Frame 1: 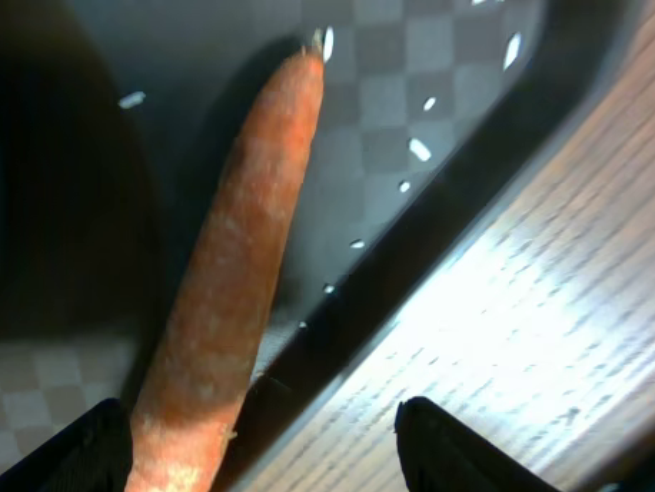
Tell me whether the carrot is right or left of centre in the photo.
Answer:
Left
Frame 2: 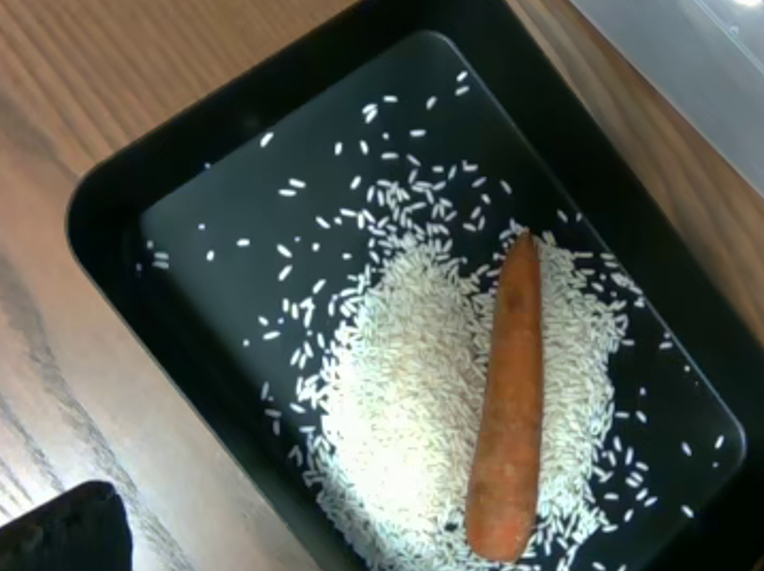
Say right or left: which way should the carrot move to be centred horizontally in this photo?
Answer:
Left
